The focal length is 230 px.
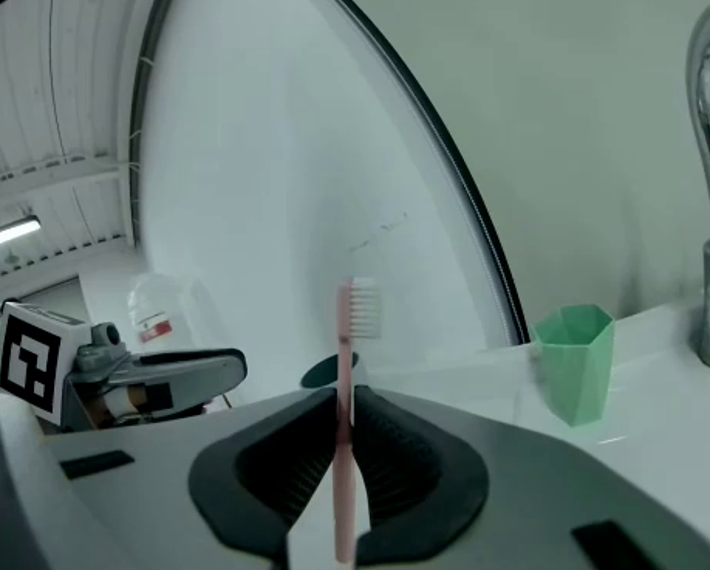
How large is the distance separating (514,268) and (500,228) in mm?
69

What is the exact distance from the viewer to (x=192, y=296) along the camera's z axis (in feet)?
3.563

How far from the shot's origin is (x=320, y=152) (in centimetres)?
32.2

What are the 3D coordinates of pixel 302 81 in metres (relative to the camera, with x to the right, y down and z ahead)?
(-0.082, -0.325, 0.293)

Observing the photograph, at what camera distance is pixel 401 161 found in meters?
0.254

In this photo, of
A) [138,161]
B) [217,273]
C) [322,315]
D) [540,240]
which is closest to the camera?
[540,240]

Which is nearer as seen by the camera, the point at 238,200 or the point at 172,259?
the point at 238,200

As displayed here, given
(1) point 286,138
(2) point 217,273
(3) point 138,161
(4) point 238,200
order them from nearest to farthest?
(1) point 286,138, (4) point 238,200, (2) point 217,273, (3) point 138,161

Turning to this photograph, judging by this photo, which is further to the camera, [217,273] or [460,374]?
[217,273]

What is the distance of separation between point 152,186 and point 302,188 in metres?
1.651

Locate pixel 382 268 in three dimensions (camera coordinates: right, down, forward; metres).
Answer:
(0.039, -0.023, 0.324)

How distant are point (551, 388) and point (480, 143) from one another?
0.343 m

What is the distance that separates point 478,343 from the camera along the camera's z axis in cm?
26.8

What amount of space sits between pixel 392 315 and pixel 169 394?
0.922ft

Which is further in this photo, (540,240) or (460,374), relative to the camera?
(540,240)

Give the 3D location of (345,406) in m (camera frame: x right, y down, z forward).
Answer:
(-0.004, 0.057, 0.103)

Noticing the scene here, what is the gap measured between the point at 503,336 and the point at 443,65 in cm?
43.8

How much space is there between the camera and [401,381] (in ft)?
1.032

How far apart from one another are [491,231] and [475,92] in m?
0.230

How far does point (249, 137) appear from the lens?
0.419 metres

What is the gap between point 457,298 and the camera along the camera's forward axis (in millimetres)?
269

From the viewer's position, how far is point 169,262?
1350 millimetres

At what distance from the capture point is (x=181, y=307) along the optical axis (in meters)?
1.012
